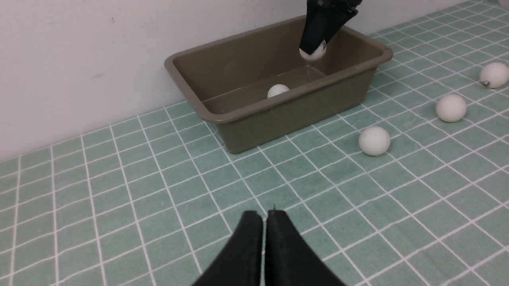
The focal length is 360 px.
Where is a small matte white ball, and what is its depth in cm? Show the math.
Position in the image: (373, 138)
Opposite edges: (374, 126), (374, 155)
Span in pixels = 155 − 126 = 29 px
Actual span ≈ 4.0 cm
Distance = focal length × actual span ÷ span in pixels = 360 × 4.0 ÷ 29 = 49.7 cm
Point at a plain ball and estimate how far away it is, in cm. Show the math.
Position in the image: (451, 104)
Opposite edges: (451, 93), (451, 122)
Span in pixels = 122 − 93 = 29 px
Actual span ≈ 4.1 cm
Distance = focal length × actual span ÷ span in pixels = 360 × 4.1 ÷ 29 = 50.9 cm
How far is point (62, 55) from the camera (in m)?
0.543
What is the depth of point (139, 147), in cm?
57.2
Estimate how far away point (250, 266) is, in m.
0.081
